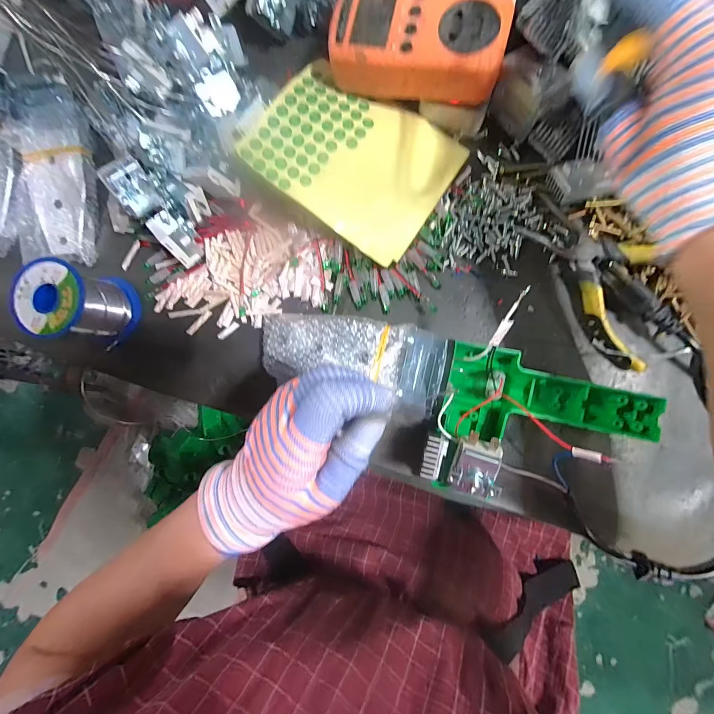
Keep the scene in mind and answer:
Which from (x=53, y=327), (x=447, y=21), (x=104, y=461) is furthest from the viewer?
(x=104, y=461)

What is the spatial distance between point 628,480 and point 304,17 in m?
0.493

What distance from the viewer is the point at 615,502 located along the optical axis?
0.271 metres

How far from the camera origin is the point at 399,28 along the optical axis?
242 mm

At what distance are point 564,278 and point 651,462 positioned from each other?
167mm

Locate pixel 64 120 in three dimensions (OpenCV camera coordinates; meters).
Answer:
(-0.279, -0.225, 0.316)

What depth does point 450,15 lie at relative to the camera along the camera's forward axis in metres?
0.237

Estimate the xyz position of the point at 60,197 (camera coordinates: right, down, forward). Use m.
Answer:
(-0.286, -0.154, 0.320)

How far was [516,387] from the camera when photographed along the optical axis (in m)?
0.267

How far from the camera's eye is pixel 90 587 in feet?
0.784

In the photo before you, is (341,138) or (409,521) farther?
(409,521)

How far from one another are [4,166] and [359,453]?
439mm

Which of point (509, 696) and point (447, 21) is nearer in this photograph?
point (509, 696)

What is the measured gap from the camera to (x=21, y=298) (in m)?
0.274

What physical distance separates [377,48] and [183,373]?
0.316 metres

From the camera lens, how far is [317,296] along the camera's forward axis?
30.1 centimetres

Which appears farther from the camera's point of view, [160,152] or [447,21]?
[160,152]

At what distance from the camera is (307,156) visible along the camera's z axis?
270 millimetres

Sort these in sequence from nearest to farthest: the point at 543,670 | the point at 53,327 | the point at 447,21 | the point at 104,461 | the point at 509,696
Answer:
1. the point at 509,696
2. the point at 447,21
3. the point at 53,327
4. the point at 543,670
5. the point at 104,461

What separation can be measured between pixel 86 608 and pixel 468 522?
0.331m

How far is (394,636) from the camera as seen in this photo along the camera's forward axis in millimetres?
223

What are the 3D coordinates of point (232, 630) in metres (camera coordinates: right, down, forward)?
(-0.081, 0.179, 0.217)

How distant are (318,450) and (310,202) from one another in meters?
0.199
